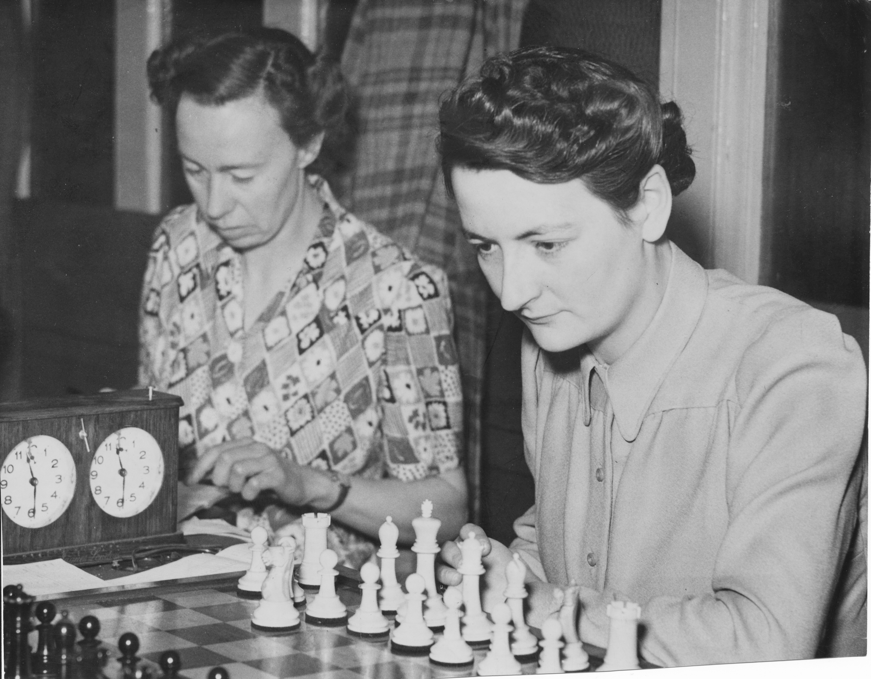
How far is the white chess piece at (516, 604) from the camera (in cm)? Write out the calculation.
Endpoints: (514, 553), (526, 655)
Physical size ≈ 7.3 cm
Size in pixels = √((526 - 514)² + (655 - 553)²) = 103 px
Focal length ≈ 2160 px
Depth = focal length × physical size / size in pixels = 2160 × 7.3 / 103 = 153.1 cm
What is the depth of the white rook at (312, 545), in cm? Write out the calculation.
Endpoints: (317, 513), (312, 587)
Physical size ≈ 5.7 cm
Size in pixels = √((317 - 312)² + (587 - 513)²) = 74 px
Depth = focal length × physical size / size in pixels = 2160 × 5.7 / 74 = 166.4 cm
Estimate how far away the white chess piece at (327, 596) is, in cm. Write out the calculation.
Endpoints: (327, 549), (327, 626)
Physical size ≈ 5.6 cm
Size in pixels = 626 - 549 = 77 px
Depth = focal length × physical size / size in pixels = 2160 × 5.6 / 77 = 157.1 cm
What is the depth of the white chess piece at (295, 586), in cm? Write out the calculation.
Endpoints: (294, 559), (302, 605)
Physical size ≈ 3.5 cm
Size in pixels = √((302 - 294)² + (605 - 559)²) = 47 px
Depth = focal length × physical size / size in pixels = 2160 × 3.5 / 47 = 160.9 cm
